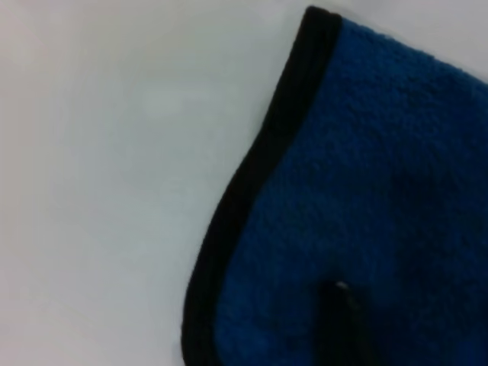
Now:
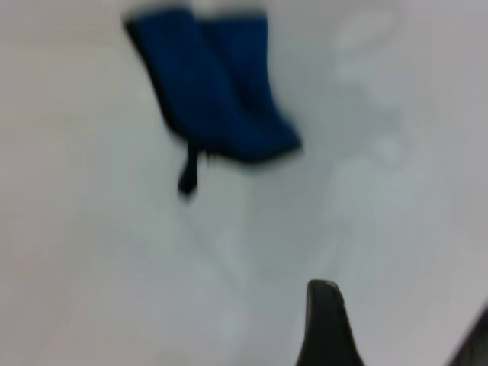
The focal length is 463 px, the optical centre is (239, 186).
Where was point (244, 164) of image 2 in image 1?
out of view
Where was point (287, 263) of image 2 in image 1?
out of view
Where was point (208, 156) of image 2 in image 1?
out of view
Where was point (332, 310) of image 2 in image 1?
on the gripper
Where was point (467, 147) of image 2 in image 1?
out of view
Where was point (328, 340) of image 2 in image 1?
on the gripper
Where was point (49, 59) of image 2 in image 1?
out of view
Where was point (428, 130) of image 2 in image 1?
out of view
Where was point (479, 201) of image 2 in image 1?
out of view
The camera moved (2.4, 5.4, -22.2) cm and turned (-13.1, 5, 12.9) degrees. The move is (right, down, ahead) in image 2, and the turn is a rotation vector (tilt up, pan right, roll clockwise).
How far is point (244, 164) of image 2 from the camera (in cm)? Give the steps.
Same point in image 1: out of view, so can't triangulate
Depth by eye ≈ 36.5 cm
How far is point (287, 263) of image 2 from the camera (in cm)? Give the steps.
Same point in image 1: out of view, so can't triangulate
Depth by eye ≈ 39.8 cm
